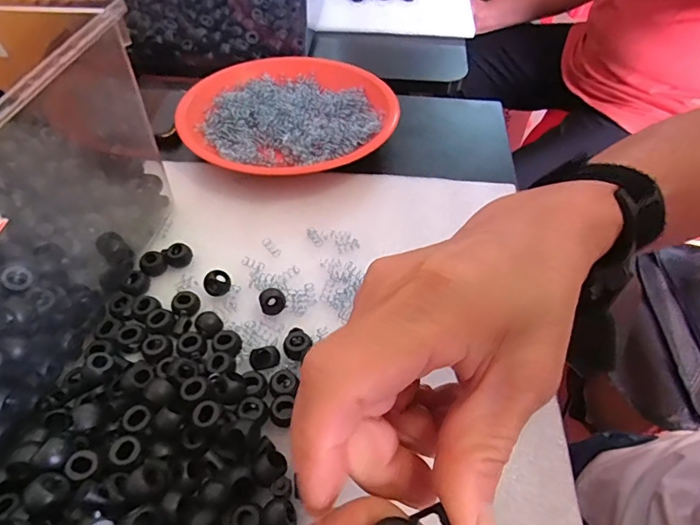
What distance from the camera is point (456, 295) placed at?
0.122 metres

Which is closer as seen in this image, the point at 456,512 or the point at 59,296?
the point at 456,512

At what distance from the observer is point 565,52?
3.043ft

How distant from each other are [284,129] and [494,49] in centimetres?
80.5

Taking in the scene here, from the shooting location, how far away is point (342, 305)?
304 mm

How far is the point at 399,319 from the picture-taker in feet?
0.398

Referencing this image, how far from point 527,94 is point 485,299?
3.464ft

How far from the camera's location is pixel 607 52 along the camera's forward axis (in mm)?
805

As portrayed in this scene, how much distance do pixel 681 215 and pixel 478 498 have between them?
7.72 inches

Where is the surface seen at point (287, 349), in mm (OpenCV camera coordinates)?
(-38, 53, 275)

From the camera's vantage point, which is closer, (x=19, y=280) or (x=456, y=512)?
(x=456, y=512)

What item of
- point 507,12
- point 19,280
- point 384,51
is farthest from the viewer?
point 507,12

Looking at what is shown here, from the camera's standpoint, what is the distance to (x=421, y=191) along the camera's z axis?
1.250ft

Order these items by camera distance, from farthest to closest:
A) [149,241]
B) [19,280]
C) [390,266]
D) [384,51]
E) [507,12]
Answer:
[507,12] → [384,51] → [149,241] → [19,280] → [390,266]

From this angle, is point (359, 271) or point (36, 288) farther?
point (359, 271)

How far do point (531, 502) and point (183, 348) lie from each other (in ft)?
0.693

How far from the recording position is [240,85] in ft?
1.496

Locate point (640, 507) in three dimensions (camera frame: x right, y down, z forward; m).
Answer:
(0.209, 0.176, 0.326)

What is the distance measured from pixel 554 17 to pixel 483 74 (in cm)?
19.6

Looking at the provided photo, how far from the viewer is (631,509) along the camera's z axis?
33.2cm

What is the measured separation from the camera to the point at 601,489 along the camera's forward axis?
371mm

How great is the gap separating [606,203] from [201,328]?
0.753ft

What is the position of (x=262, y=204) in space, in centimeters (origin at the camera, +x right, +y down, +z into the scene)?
(-7.0, -4.6, 36.2)
